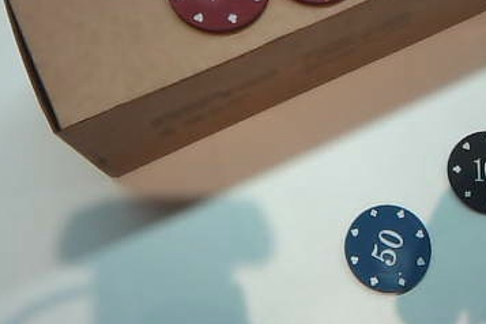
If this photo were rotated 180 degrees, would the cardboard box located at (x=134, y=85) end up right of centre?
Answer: Yes.
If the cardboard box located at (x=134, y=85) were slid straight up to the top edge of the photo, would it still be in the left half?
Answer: Yes.
